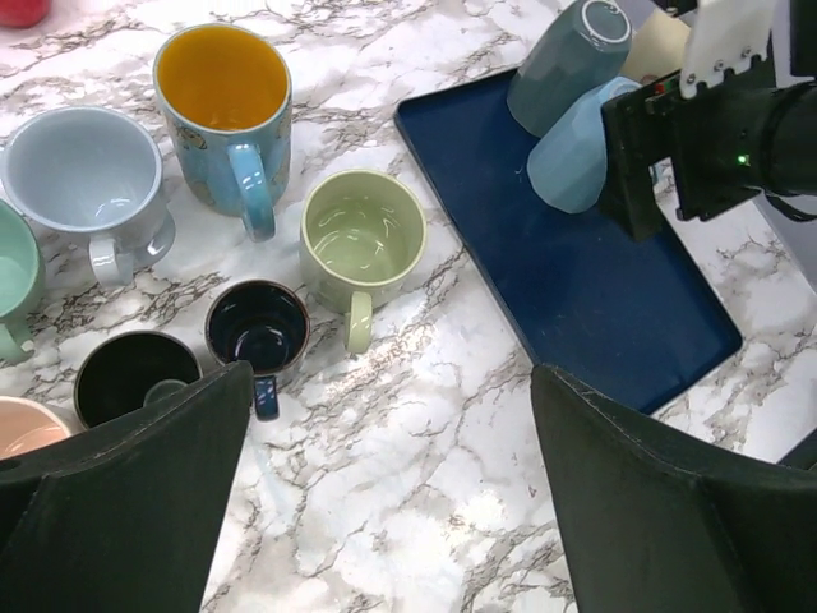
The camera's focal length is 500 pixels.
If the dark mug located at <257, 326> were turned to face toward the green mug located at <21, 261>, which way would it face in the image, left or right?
Left.
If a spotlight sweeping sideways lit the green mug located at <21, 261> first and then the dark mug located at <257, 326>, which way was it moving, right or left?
Right.
